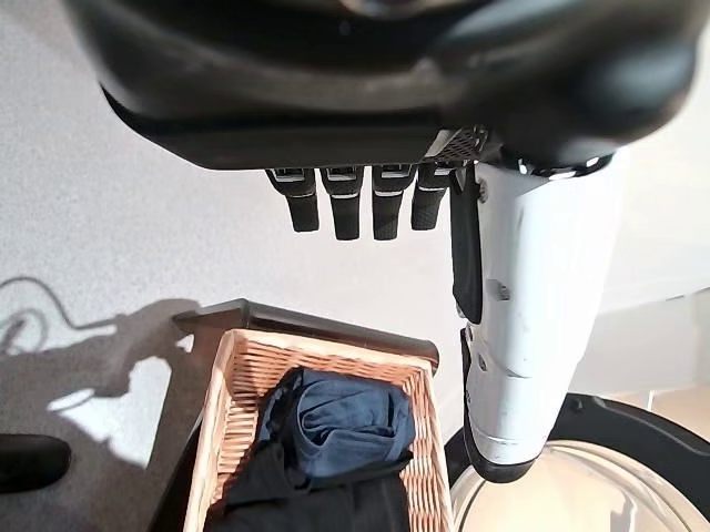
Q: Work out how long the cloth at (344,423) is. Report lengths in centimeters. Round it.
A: ~13 centimeters.
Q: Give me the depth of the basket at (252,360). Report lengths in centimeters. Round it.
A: ~29 centimeters.
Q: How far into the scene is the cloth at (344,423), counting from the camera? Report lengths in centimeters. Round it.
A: ~29 centimeters.
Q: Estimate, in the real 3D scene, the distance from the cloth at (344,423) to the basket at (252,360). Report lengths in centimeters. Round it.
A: ~9 centimeters.
